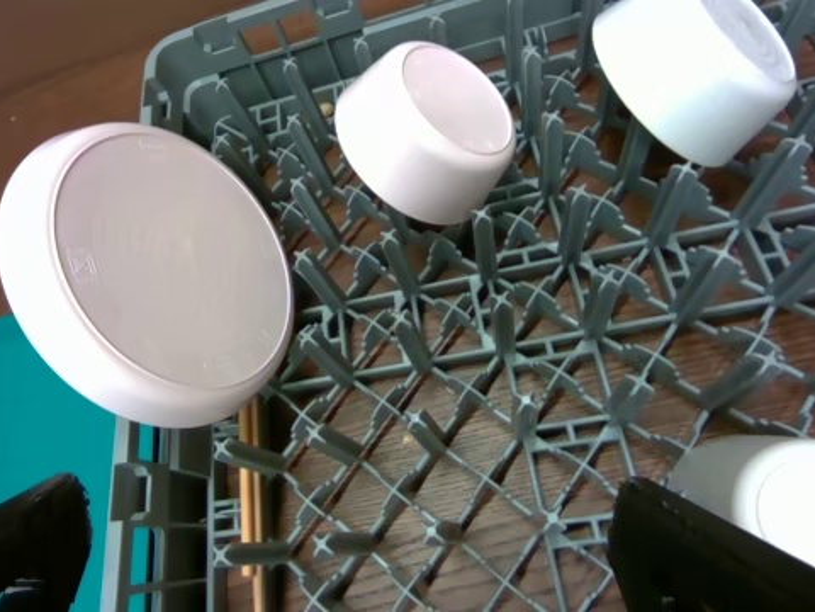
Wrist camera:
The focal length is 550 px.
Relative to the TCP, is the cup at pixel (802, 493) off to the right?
Yes

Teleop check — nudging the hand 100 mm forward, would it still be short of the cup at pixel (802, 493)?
No

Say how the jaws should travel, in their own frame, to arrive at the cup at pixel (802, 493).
166 mm to the right / 75 mm down / 82 mm forward

